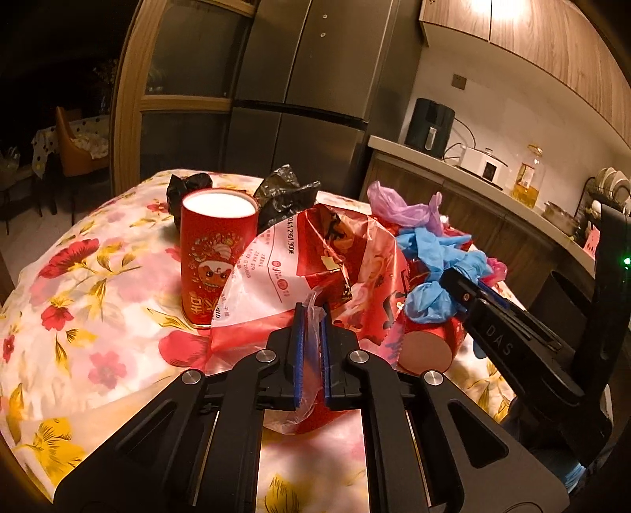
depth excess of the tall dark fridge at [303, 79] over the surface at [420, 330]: 65.5 cm
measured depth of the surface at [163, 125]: 84.3 cm
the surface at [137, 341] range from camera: 12.5 cm
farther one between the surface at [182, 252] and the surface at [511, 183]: the surface at [511, 183]
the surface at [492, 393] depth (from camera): 16.0 cm
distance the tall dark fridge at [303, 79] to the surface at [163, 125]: 66.3 cm
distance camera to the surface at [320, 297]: 12.0 cm
